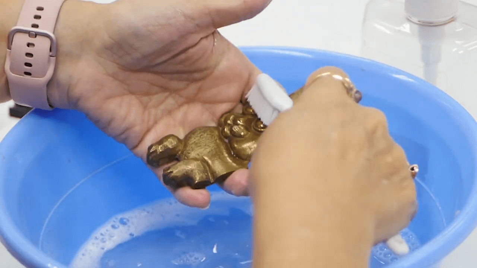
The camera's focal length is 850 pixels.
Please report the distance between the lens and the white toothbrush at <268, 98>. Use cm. Roughly 51.3cm from the viewpoint.
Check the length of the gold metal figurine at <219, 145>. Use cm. Somewhere around 13.3cm.
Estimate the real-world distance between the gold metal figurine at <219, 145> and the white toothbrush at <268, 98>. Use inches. Straight line: 2.3in.
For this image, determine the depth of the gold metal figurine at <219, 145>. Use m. Depth: 0.553m.
